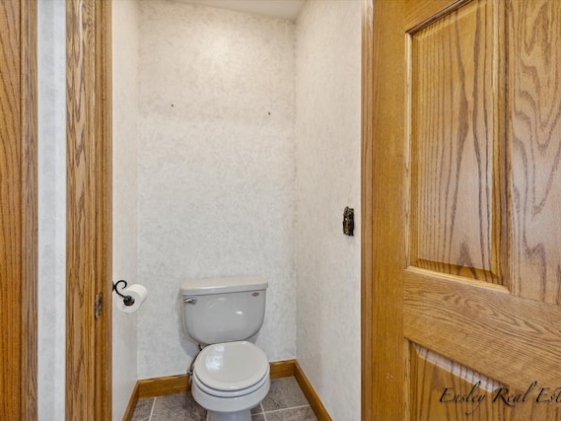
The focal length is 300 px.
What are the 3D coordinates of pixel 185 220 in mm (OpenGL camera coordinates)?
(-603, -62, -1878)

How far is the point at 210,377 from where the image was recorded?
140 cm

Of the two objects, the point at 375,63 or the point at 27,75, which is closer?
the point at 27,75

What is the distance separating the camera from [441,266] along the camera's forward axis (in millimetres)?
730

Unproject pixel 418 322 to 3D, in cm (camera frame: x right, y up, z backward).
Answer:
(36, -29, -78)

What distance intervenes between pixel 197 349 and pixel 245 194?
41.2 inches

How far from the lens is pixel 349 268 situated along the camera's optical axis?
1.32m

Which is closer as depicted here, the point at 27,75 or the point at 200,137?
the point at 27,75

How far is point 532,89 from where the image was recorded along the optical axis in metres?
0.55

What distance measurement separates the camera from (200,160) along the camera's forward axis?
6.23 feet

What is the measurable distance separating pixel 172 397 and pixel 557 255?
6.65 ft

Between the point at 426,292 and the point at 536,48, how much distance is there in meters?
0.55

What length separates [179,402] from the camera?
1.77 m

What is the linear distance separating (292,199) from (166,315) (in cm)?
111

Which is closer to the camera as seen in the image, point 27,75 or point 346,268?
point 27,75

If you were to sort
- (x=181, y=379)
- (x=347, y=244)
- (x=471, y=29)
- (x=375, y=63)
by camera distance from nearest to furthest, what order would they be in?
(x=471, y=29)
(x=375, y=63)
(x=347, y=244)
(x=181, y=379)

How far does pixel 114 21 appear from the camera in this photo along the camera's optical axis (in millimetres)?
1282

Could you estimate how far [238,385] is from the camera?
1.33 meters

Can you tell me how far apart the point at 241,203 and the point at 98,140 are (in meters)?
1.14

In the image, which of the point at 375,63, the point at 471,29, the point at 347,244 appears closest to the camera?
the point at 471,29

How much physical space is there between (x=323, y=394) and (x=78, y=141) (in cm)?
160

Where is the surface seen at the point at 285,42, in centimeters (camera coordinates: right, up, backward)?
(3, 115, -203)

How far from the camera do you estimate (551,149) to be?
1.74 ft
